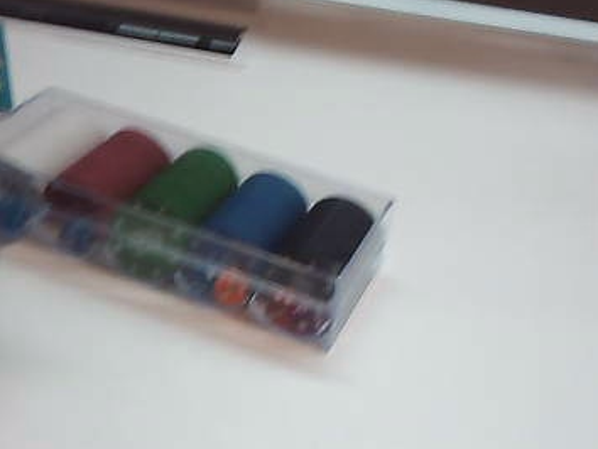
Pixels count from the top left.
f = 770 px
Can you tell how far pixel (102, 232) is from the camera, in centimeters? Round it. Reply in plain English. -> Relative to the camera, pixel (102, 232) sits at a depth of 37 cm.
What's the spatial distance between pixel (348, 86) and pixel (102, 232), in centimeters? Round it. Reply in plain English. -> The straight-line distance between pixel (348, 86) and pixel (102, 232) is 26 cm.
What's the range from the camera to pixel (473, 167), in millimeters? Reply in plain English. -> The distance from the camera to pixel (473, 167) is 496 mm.
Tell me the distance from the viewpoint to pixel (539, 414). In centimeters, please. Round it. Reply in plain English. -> Seen from the camera, pixel (539, 414) lies at a depth of 33 cm.
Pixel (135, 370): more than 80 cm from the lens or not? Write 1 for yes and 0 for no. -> 0
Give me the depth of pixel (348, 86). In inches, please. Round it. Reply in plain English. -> The estimated depth of pixel (348, 86) from the camera is 23 in.
